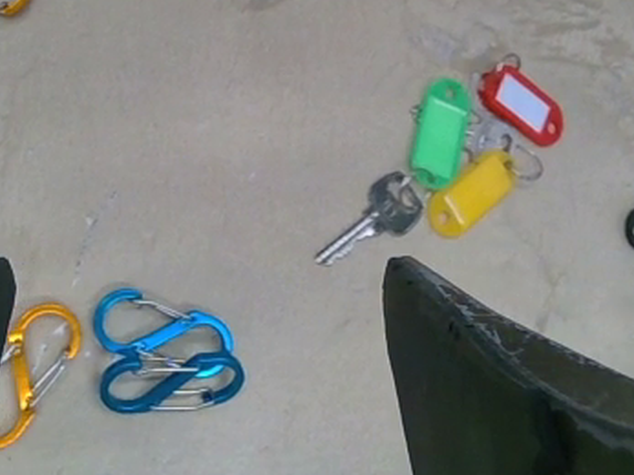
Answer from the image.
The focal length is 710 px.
In a horizontally flipped copy of this image, which side of the silver key @ (395, 203) would the red tag @ (512, 97) be on, left or right?
A: left
B: right
=> A
Which direction, right or left, do you sweep the silver key @ (395, 203) to get it farther from the gripper, as the camera sees it?
A: left
B: right
=> B
If the camera pans steadily, which direction, left or right, makes the yellow tag @ (485, 183) drop out of view soonest?
A: right
B: left
=> B
